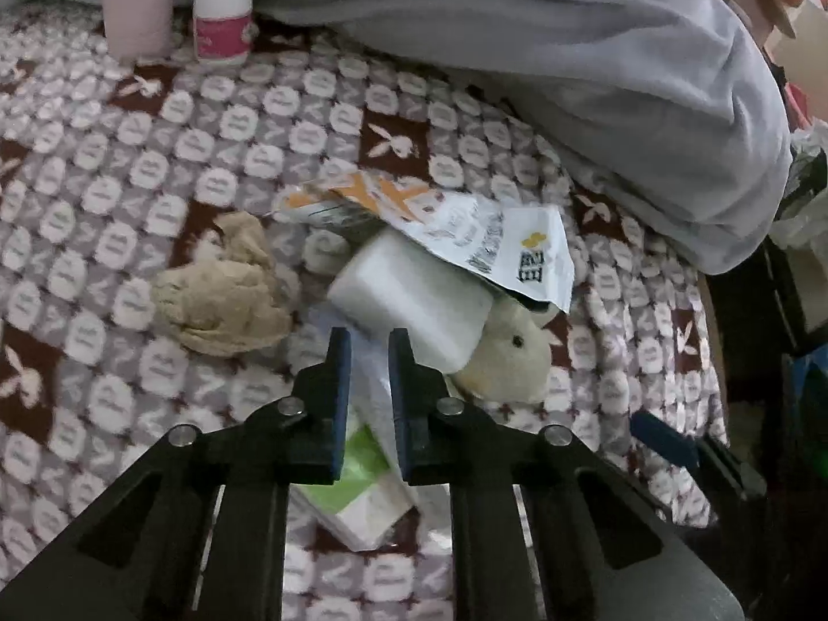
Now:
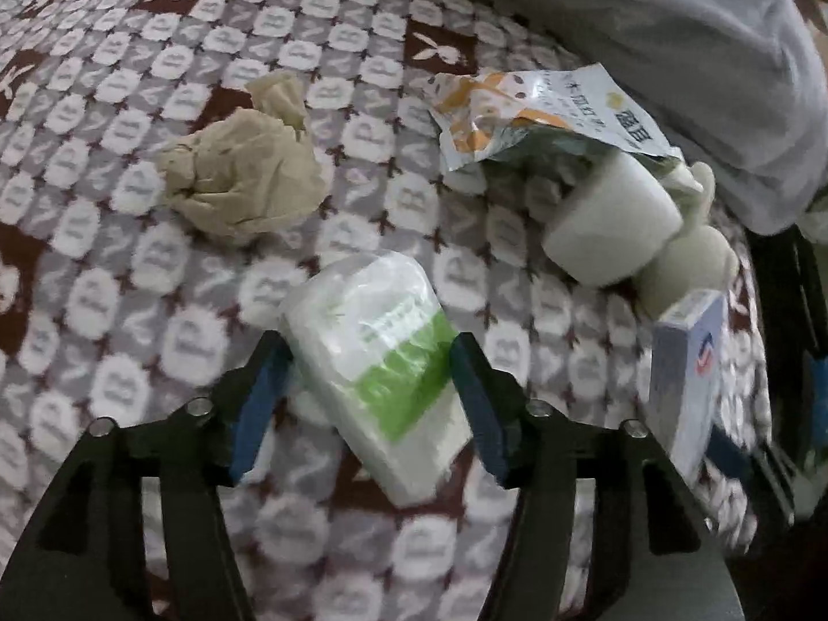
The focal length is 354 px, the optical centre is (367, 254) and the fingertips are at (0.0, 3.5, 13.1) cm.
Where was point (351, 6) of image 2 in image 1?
[310, 99]
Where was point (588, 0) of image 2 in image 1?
[540, 78]
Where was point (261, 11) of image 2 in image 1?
[226, 111]
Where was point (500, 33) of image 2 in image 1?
[453, 112]
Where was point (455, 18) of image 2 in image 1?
[409, 102]
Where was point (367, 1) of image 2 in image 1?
[325, 92]
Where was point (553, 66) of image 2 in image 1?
[503, 143]
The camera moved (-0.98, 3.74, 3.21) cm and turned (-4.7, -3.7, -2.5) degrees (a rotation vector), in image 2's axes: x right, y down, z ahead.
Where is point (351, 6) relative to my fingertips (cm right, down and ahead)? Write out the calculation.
Match in image 1: (310, 99)
Lens distortion: too large to triangulate
Depth by eye ~ 20.4 cm
Right of the camera ~ -1.1 cm
Down from the camera ~ -17.5 cm
Offset = (right, down, depth) - fingertips = (-1.1, -17.5, 20.4) - (0.0, 3.5, 13.1) = (-1.1, -21.0, 7.3) cm
Between the fingers? no
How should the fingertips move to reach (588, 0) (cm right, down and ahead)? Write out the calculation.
Match in image 1: (540, 78)
Lens distortion: too large to triangulate
Depth by eye ~ 16.0 cm
Right of the camera ~ 15.3 cm
Down from the camera ~ -17.6 cm
Offset = (right, down, depth) - fingertips = (15.3, -17.6, 16.0) - (0.0, 3.5, 13.1) = (15.3, -21.1, 2.9) cm
Between the fingers? no
